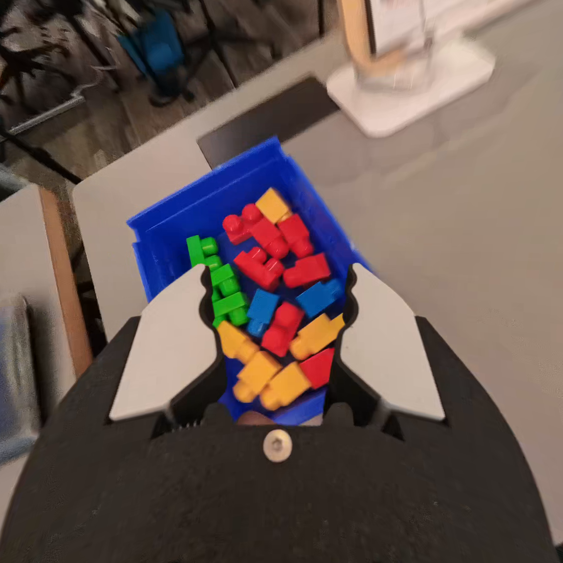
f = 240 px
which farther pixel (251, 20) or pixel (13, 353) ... Pixel (251, 20)
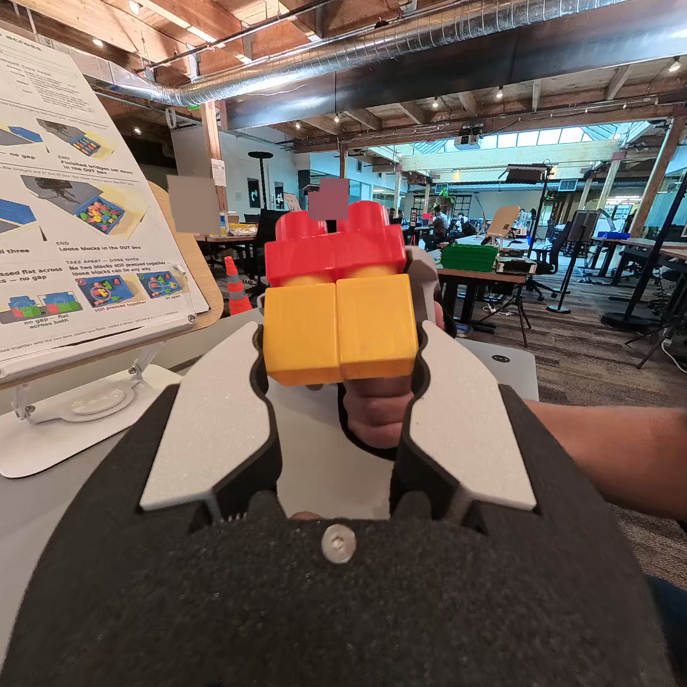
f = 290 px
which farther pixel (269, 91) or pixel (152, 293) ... Pixel (269, 91)
